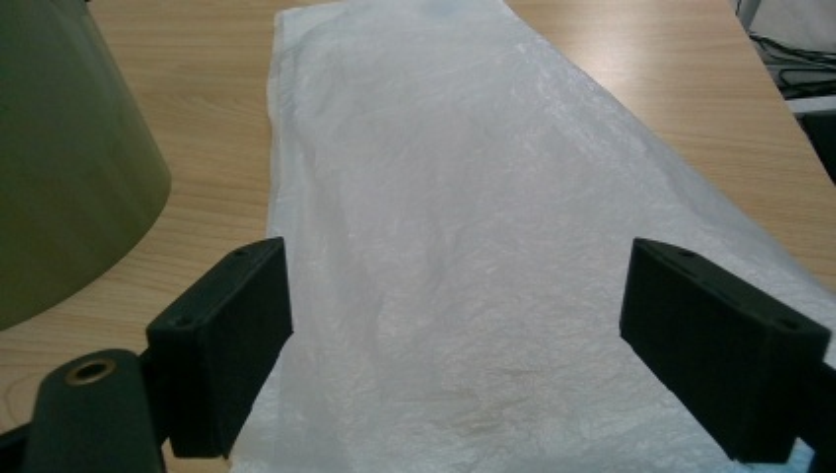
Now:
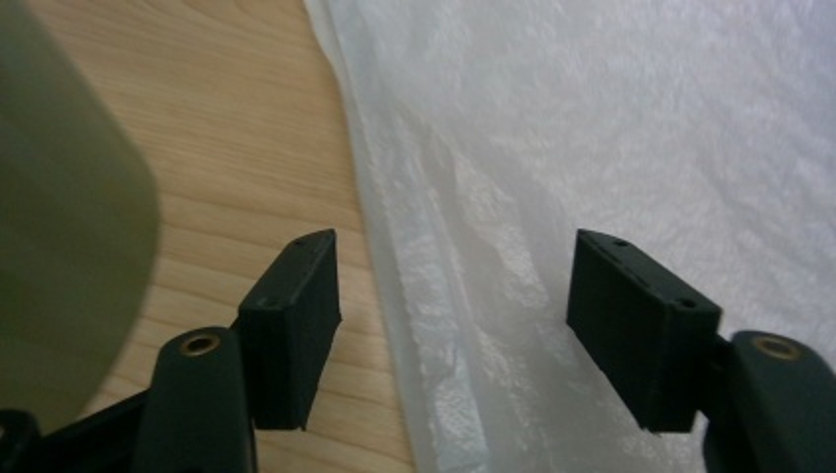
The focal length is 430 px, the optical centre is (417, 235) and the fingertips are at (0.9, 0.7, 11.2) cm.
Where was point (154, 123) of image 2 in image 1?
[177, 152]
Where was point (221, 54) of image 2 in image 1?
[218, 121]
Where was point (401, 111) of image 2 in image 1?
[299, 138]
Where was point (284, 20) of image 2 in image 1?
[256, 105]
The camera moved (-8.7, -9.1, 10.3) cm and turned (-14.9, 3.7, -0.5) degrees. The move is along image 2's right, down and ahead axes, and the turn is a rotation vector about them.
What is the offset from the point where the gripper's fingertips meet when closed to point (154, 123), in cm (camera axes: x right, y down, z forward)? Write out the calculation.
Match in image 1: (177, 152)
Lens distortion: small
Corrected for the turn = (177, 152) rotated by (14.9, -3.7, 0.5) degrees = (115, 18)
Shift in y = 18 − 123 = -105 px
Pixels from centre = 18 − 235 = -217 px
Depth = (focal length × move down − pixels from centre × move ahead) ÷ shift = (430 × (-9.1) − (-217) × 10.3) ÷ (-105) = (-3913 − (-2235.1)) ÷ (-105) = -1677.9 ÷ (-105) = 16.0 cm
Right of the camera = (x − centre x) × depth ÷ focal length = (154 − 417) × 16.0 ÷ 430 = -9.8 cm
Down from the camera = (y − centre y) × depth ÷ focal length = (123 − 235) × 16.0 ÷ 430 = -4.2 cm
Offset = (right, down, depth) − fingertips = (-9.8, -4.2, 16.0) − (0.9, 0.7, 11.2) = (-10.7, -4.9, 4.8) cm
Would the fingertips close on that exact spot? no
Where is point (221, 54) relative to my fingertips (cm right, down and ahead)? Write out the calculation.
Match in image 1: (218, 121)
Lens distortion: small
Corrected for the turn = (218, 121) rotated by (14.9, -3.7, 0.5) degrees = (159, -20)
Shift in y = -20 − 54 = -74 px
Pixels from centre = -20 − 235 = -255 px
Depth = (focal length × move down − pixels from centre × move ahead) ÷ shift = (430 × (-9.1) − (-255) × 10.3) ÷ (-74) = (-3913 − (-2626.5)) ÷ (-74) = -1286.5 ÷ (-74) = 17.4 cm
Right of the camera = (x − centre x) × depth ÷ focal length = (221 − 417) × 17.4 ÷ 430 = -7.9 cm
Down from the camera = (y − centre y) × depth ÷ focal length = (54 − 235) × 17.4 ÷ 430 = -7.3 cm
Offset = (right, down, depth) − fingertips = (-7.9, -7.3, 17.4) − (0.9, 0.7, 11.2) = (-8.8, -8.0, 6.2) cm
Would the fingertips close on that exact spot? no
